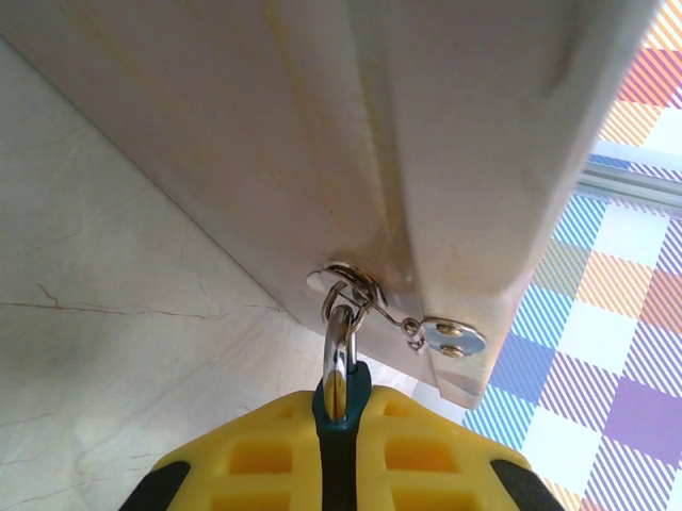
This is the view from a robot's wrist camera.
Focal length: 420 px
Check which of the surface at (298, 376) and the surface at (295, 218) is farther from the camera.
The surface at (298, 376).

Pick the farther one: the surface at (571, 328) or the surface at (364, 199).
The surface at (571, 328).

Where along the depth axis is the surface at (280, 391), counting from the camera?
About 20.8 cm.

Depth reading at the surface at (425, 248)?
About 6.5 cm.

Need depth of the surface at (81, 296) from the camera.
About 9.6 cm.

